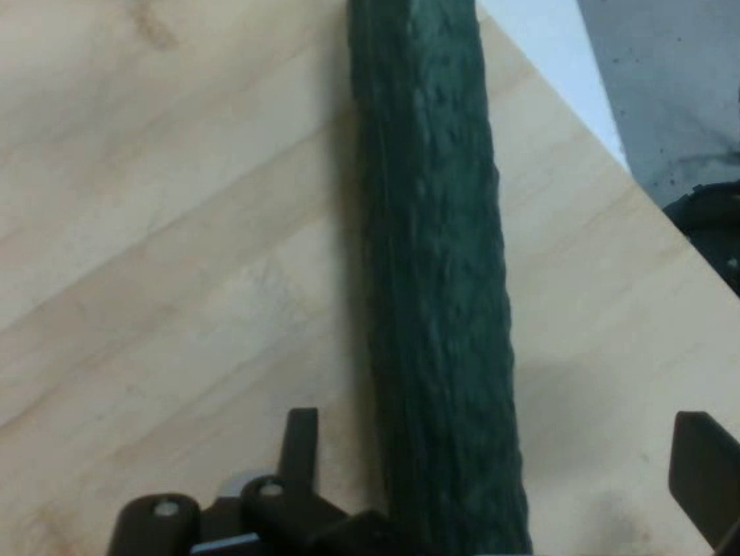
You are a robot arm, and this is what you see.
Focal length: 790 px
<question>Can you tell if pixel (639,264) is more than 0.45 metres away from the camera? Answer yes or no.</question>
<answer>no</answer>
